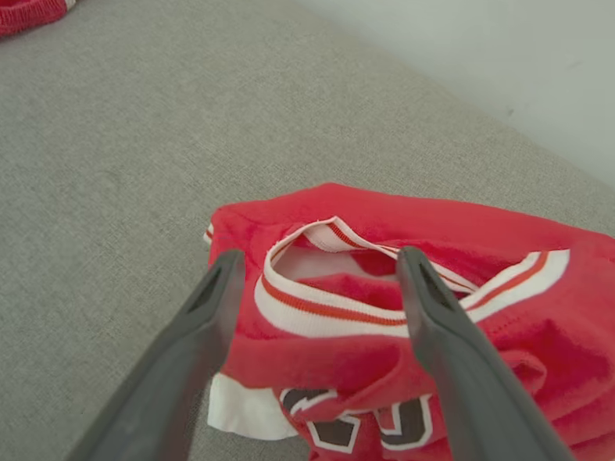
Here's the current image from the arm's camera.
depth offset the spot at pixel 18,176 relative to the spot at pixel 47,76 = -4.8 cm
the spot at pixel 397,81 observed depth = 35.3 cm
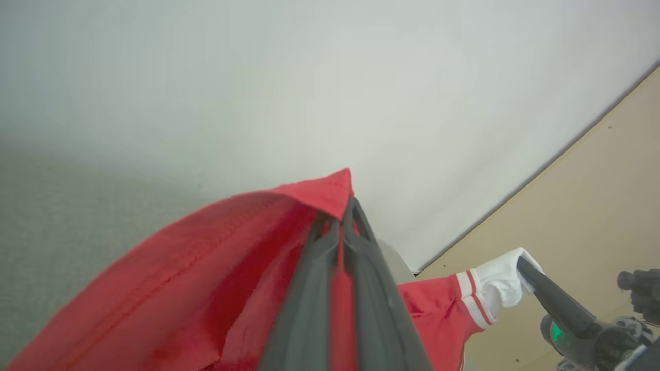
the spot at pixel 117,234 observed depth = 25.8 cm
